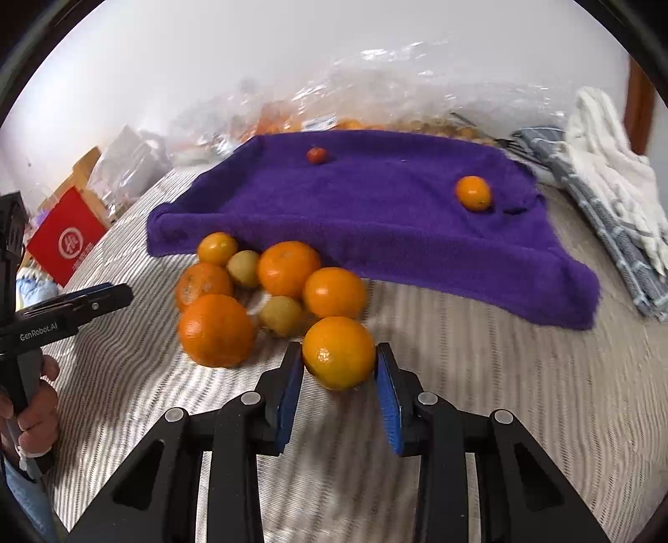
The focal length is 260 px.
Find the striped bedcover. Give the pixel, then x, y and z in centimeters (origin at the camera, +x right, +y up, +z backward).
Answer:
[501,396], at (8.6, -5.9, -10.7)

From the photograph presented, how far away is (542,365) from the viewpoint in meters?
0.11

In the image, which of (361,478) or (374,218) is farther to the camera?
(374,218)

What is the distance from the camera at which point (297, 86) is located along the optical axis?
0.37 m

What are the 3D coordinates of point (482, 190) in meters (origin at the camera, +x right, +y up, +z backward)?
(0.122, 0.080, -0.184)

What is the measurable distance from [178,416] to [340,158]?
12.13 inches

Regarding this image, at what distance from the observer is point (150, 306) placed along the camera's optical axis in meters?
0.17

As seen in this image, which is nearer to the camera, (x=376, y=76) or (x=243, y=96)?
(x=376, y=76)

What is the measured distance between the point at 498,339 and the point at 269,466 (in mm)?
142

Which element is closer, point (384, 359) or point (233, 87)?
point (384, 359)

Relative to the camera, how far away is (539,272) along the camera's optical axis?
12.0 centimetres

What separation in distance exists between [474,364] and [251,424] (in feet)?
0.38

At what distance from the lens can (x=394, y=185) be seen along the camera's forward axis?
0.24 meters

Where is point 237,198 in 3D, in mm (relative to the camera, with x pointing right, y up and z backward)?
(-113, 96, -260)

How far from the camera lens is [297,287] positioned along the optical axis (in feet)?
0.48

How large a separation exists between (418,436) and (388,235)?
0.361 feet

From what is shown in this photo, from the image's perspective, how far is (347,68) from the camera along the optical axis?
30.9 centimetres

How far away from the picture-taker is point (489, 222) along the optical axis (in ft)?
0.62
